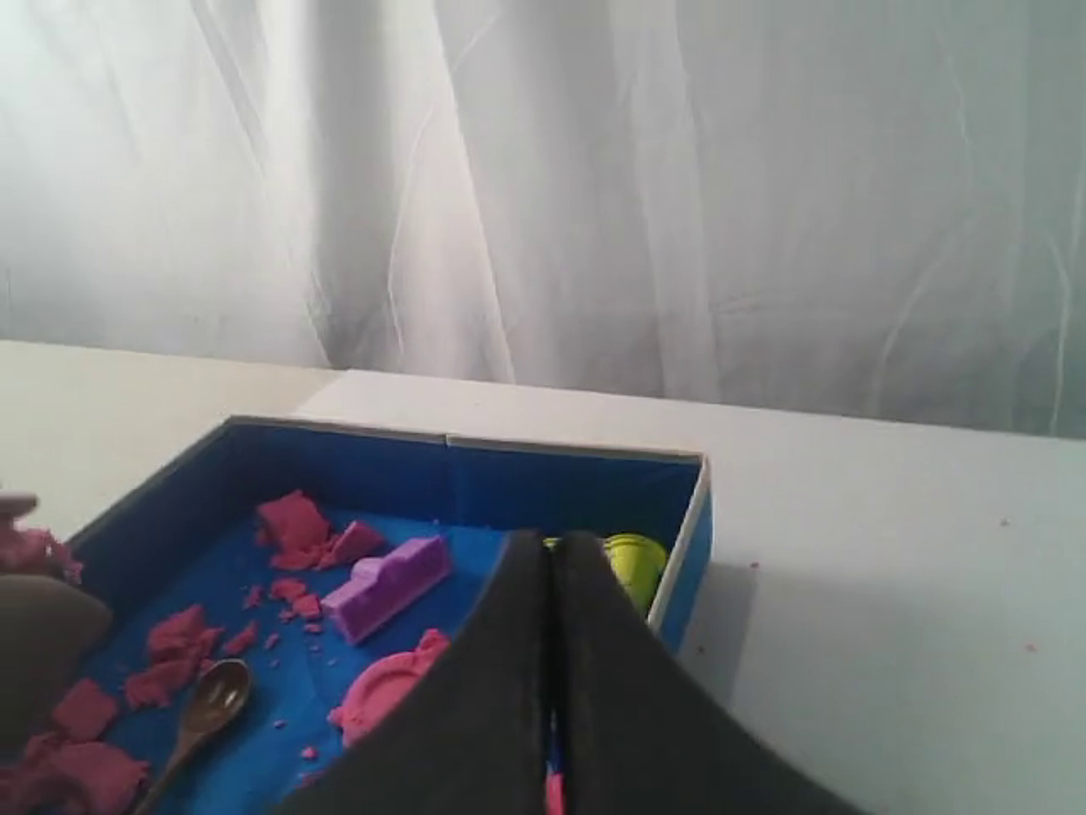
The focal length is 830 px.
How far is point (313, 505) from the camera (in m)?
0.698
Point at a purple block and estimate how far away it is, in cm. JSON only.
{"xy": [387, 588], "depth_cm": 58.4}
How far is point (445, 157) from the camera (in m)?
0.989
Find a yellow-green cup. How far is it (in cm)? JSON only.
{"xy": [637, 562], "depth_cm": 56.9}
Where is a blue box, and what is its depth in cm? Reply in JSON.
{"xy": [577, 467], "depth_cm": 62.8}
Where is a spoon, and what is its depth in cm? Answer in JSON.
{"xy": [209, 710], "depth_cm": 52.1}
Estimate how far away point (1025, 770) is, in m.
0.447
